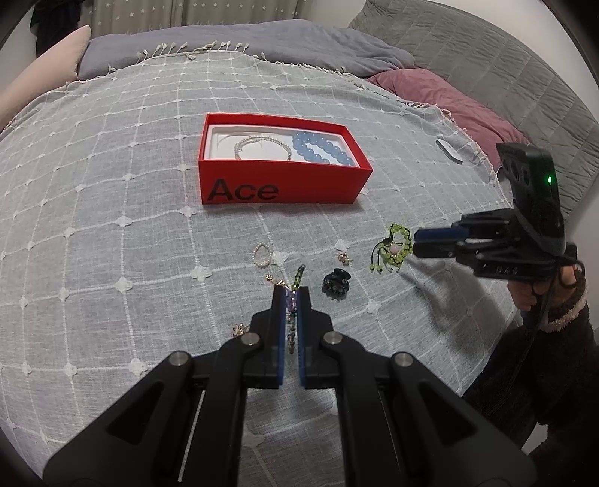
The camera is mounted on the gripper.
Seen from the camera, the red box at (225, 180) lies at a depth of 20.5 centimeters.
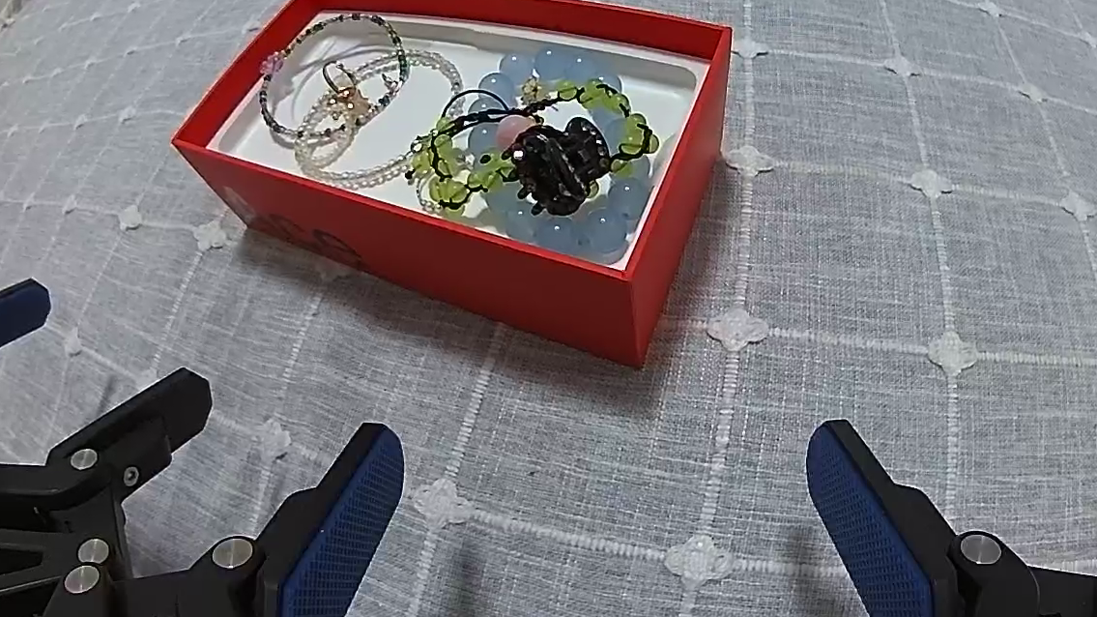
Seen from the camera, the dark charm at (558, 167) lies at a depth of 14.2 centimeters.
